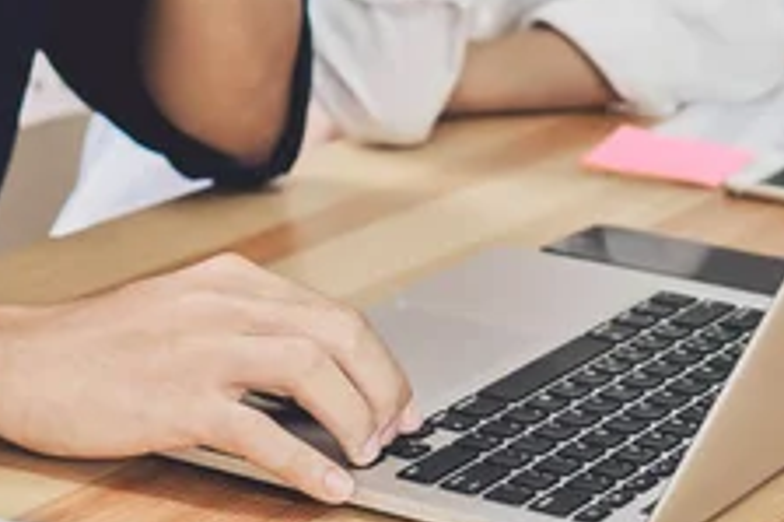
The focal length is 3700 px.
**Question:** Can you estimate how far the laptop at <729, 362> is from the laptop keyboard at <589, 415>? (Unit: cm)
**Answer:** The distance is about 8.5 cm.

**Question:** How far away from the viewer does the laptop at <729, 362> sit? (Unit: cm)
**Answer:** 139.2 cm or so.

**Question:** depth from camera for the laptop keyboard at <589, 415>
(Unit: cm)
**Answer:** It's 133.2 cm away.

